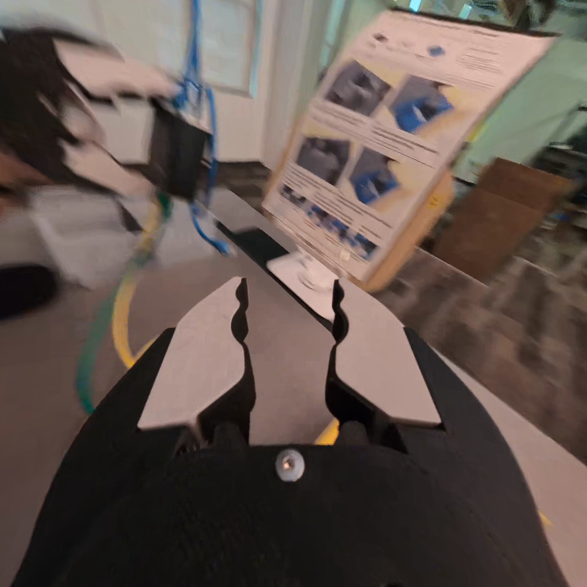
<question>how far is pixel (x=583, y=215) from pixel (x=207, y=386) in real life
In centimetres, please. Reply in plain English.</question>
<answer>The real-world distance between pixel (x=207, y=386) and pixel (x=583, y=215) is approximately 667.2 centimetres.</answer>
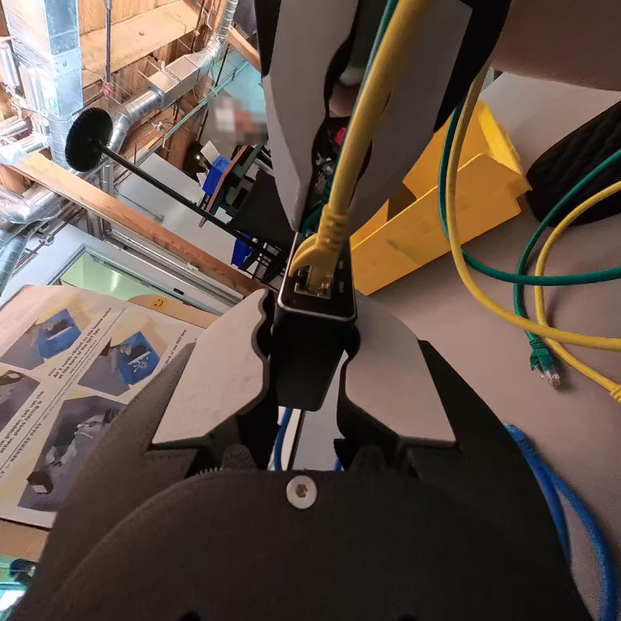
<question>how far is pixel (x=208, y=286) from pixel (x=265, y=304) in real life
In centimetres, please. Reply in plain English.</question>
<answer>The real-world distance between pixel (x=265, y=304) and pixel (x=208, y=286) is approximately 506.1 centimetres.</answer>
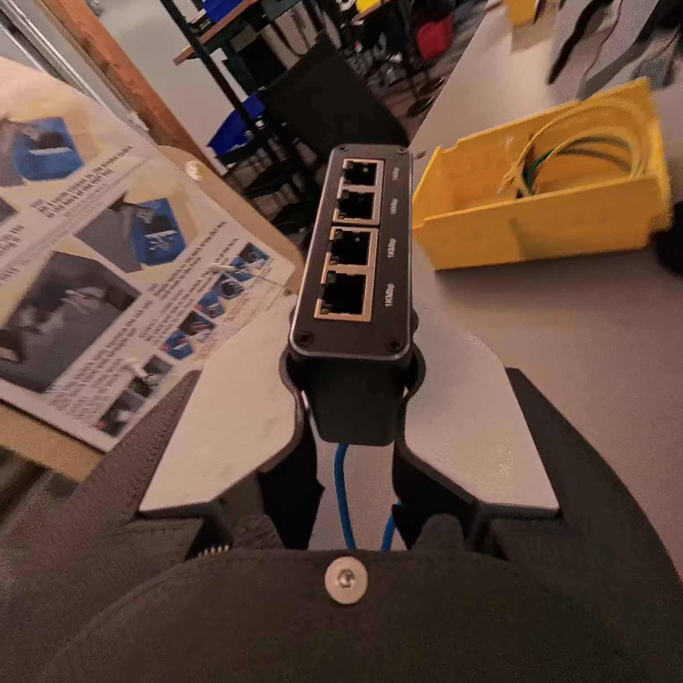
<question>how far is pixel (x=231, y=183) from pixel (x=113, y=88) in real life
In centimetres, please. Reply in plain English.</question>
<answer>The real-world distance between pixel (x=113, y=88) and pixel (x=231, y=183) is approximately 104.9 centimetres.</answer>
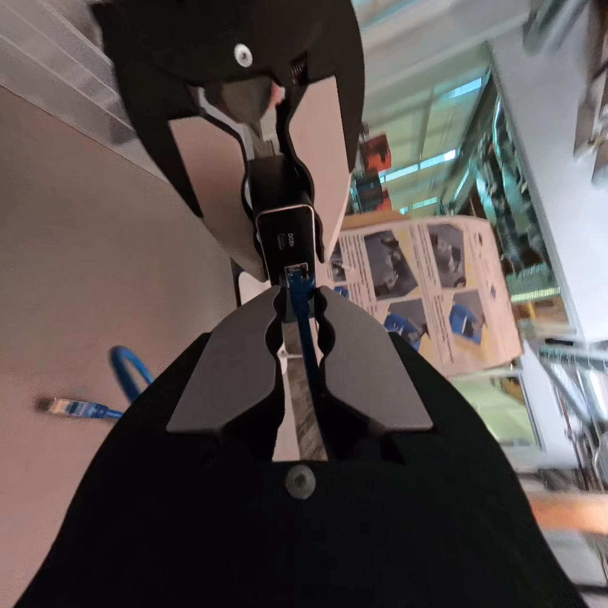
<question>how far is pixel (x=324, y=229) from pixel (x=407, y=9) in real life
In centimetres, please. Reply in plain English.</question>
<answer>The real-world distance between pixel (x=407, y=9) and pixel (x=324, y=229) is approximately 365.4 centimetres.</answer>
